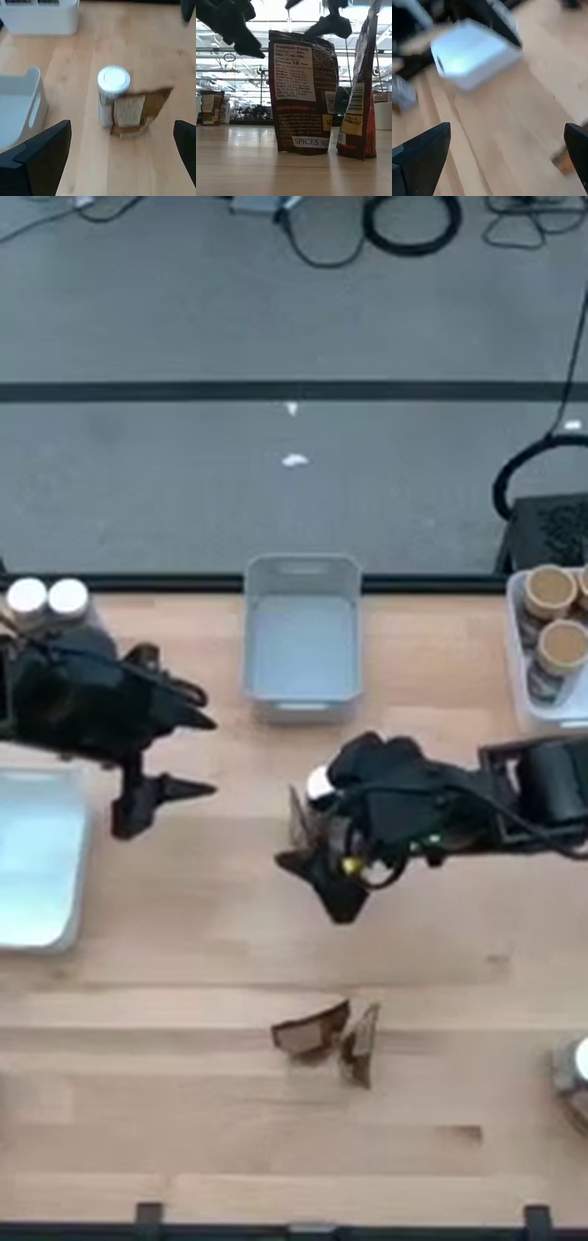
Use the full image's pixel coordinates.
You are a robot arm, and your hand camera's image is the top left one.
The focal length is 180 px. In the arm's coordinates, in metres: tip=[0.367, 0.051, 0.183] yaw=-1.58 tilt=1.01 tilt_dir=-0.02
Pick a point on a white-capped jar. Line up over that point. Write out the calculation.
White-capped jar: at (111, 95)
Spot straight below the gripper: (112, 191)
Gap right in the image ≈ -0.003 m
Gap up in the image ≈ 0.094 m
Image right, in the arm's axes = (cos(yaw), sin(yaw)) = (cos(-1.58), sin(-1.58)) = (-0.009, -1.000)
Image up, in the arm's axes = (-sin(yaw), cos(yaw)) = (1.000, -0.009)
Move = gap right × image right + gap up × image up = -0.003 × (-0.009, -1.000) + 0.094 × (1.000, -0.009) = (0.094, 0.002) m
Target = tip + move = (0.367, 0.051) + (0.094, 0.002) = (0.461, 0.053) m
Distance to move = √(0.094² + 0.002²) = 0.094 m
Already lined up (within 0.02 m)? 0.094 ≥ 0.02, so no
